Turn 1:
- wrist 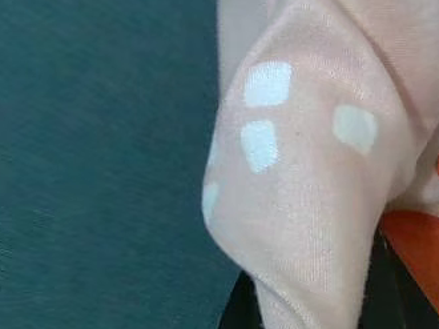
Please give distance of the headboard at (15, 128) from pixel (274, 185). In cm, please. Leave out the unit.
10.9
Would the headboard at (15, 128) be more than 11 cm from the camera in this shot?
Yes.
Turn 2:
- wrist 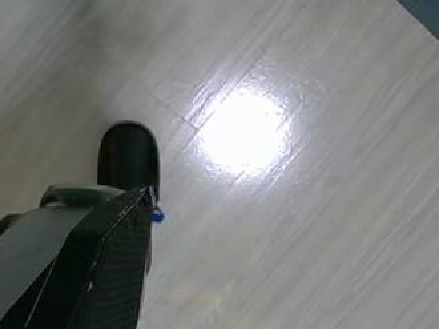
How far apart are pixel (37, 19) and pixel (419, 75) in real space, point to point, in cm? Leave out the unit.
43.9
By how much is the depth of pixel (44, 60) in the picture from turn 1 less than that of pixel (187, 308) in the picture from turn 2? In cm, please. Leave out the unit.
49.0
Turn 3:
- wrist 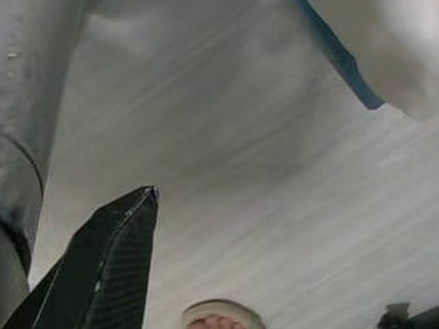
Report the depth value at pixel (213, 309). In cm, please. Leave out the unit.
70.9
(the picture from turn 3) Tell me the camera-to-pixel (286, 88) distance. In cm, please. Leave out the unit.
57.5
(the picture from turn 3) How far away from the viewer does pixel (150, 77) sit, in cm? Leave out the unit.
56.5
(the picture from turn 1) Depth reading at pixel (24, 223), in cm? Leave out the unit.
15.8
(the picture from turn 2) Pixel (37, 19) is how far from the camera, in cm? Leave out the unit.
59.9
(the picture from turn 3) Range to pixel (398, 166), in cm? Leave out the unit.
62.7
